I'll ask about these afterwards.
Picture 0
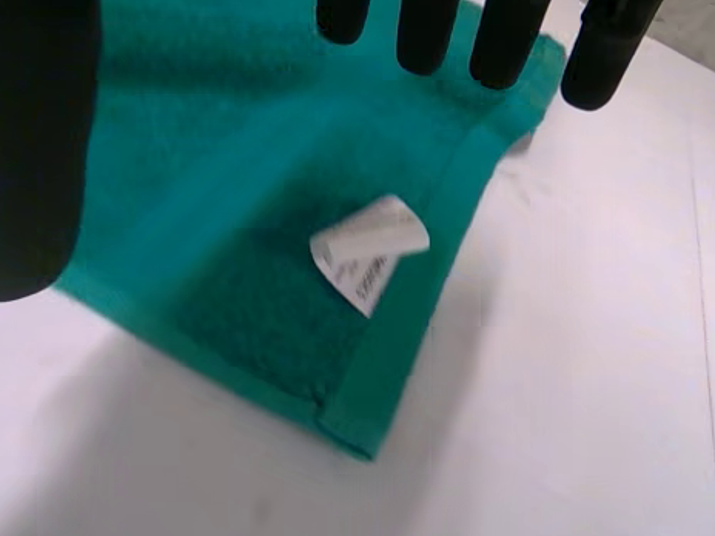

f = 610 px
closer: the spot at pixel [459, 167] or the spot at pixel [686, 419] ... the spot at pixel [686, 419]
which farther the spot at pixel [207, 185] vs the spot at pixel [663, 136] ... the spot at pixel [663, 136]
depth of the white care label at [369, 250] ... 23 cm
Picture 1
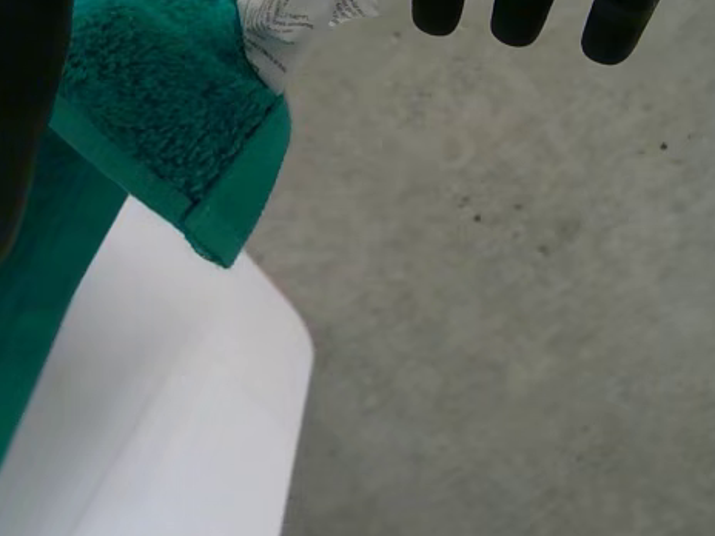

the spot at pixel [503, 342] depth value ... 66 cm
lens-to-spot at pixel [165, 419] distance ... 37 cm
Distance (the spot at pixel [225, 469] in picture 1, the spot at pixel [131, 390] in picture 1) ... 8 cm
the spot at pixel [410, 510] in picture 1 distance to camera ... 75 cm
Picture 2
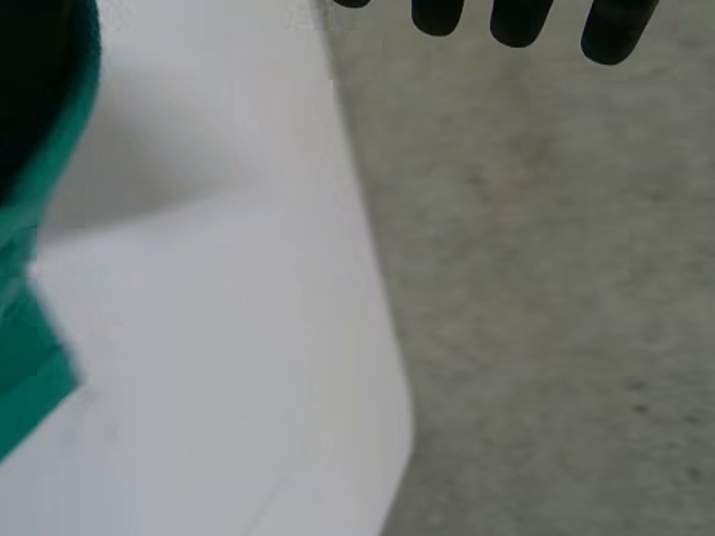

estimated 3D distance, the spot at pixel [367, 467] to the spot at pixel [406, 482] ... 20 cm
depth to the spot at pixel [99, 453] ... 22 cm
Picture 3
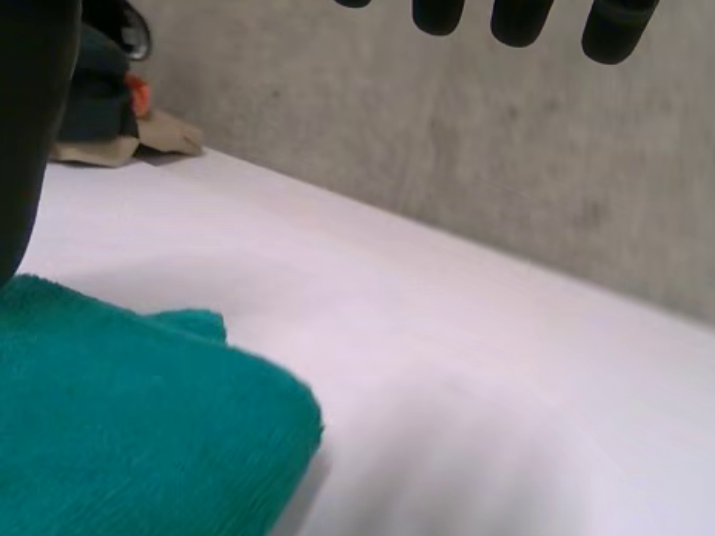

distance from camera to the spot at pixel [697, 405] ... 43 cm
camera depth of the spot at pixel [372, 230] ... 65 cm
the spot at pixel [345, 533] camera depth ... 24 cm
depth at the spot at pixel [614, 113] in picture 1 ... 56 cm
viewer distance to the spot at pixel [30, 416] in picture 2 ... 19 cm
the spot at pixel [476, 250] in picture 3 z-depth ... 68 cm
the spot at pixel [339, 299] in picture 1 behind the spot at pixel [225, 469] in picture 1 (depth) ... 25 cm
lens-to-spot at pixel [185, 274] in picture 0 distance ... 19 cm
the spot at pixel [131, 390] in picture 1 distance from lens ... 36 cm
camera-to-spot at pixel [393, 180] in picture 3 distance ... 74 cm
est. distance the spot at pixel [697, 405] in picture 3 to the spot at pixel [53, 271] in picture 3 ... 44 cm
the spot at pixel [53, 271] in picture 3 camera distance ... 38 cm
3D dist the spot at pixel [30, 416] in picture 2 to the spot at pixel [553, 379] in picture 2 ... 48 cm
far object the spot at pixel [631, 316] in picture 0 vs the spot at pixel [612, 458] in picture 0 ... the spot at pixel [631, 316] in picture 0
